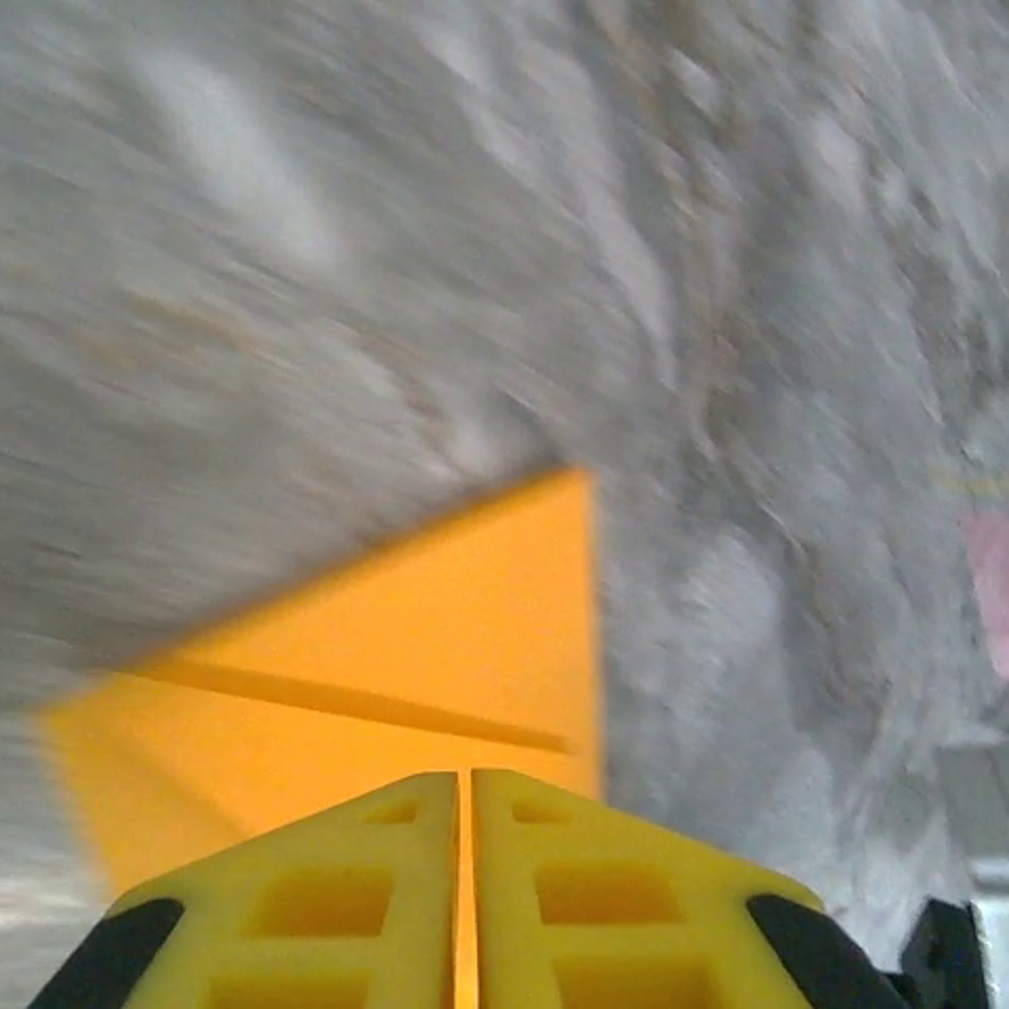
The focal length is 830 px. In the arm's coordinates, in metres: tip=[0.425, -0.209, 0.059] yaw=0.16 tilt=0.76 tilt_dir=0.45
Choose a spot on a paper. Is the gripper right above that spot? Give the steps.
Paper: at (379, 652)
Spot straight below the gripper: (279, 692)
Offset right in the image ≈ 0.018 m
Offset up in the image ≈ 0.001 m
Image right, in the arm's axes = (cos(yaw), sin(yaw)) = (cos(0.16), sin(0.16)) = (0.987, 0.159)
Image up, in the arm's axes = (-sin(yaw), cos(yaw)) = (-0.159, 0.987)
Move = offset right * image right + offset up * image up = 0.018 * (0.987, 0.159) + 0.001 * (-0.159, 0.987) = (0.018, 0.004) m
Goal = tip + move = (0.425, -0.209) + (0.018, 0.004) = (0.443, -0.205) m
Length of the move = sqrt(0.018^2 + 0.004^2) = 0.018 m
Lined up (within 0.02 m)? 0.018 < 0.02, so yes
